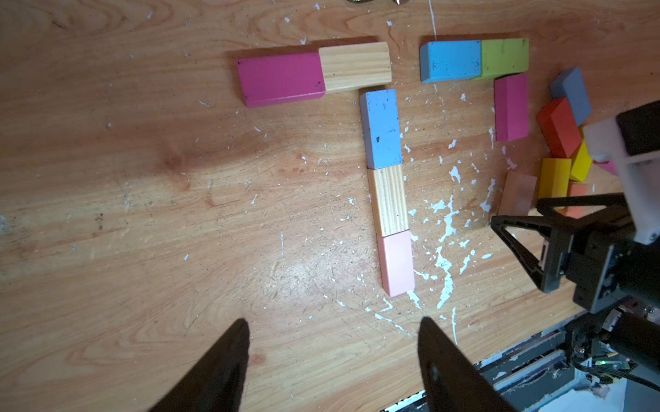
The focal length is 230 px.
Compare the spot at pixel <63, 331> with the spot at pixel <511, 105>: which one is closer to the camera? Answer in JSON.
=> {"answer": "spot at pixel <63, 331>"}
When you look at this photo, can you tell me which of the two, the spot at pixel <208, 195> or the spot at pixel <305, 361>, is positioned farther away from the camera that took it? Answer in JSON.
=> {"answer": "spot at pixel <305, 361>"}
Let me know whether the spot at pixel <311, 318> is farther from the camera than 110 mm. Answer in JSON.
=> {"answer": true}
